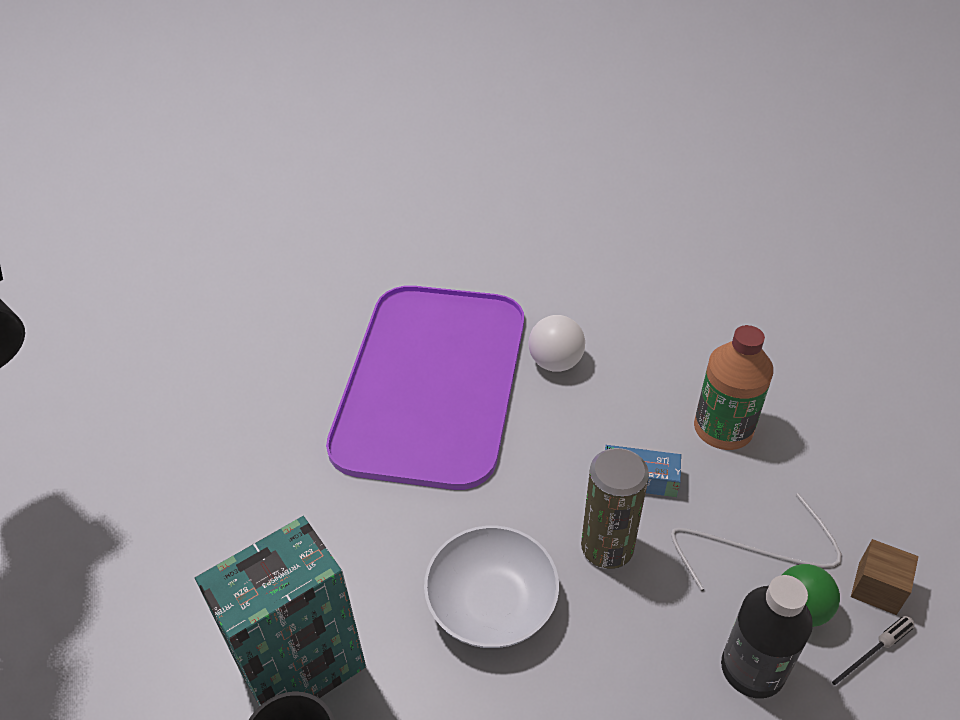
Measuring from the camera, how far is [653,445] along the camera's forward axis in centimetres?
100.2

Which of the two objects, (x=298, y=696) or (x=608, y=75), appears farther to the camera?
(x=608, y=75)

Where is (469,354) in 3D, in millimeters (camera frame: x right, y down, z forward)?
(-13, -7, 1098)

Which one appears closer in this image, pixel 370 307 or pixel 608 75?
pixel 370 307

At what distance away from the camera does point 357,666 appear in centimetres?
82.0

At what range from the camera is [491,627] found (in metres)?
0.853

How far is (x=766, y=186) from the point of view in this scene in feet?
4.343

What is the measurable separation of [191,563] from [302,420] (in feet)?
0.669

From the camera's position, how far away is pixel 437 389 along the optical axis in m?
1.060

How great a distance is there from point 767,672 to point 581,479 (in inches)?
11.05

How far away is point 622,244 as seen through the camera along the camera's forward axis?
1.239 meters

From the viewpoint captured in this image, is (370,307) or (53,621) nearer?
(53,621)

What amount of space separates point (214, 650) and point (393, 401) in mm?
336

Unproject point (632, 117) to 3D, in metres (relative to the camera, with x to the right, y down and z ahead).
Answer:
(0.245, -0.390, 1.456)

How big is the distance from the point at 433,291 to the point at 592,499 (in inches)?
17.20

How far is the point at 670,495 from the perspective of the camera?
95.3 cm

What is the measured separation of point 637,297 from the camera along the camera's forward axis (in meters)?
1.166
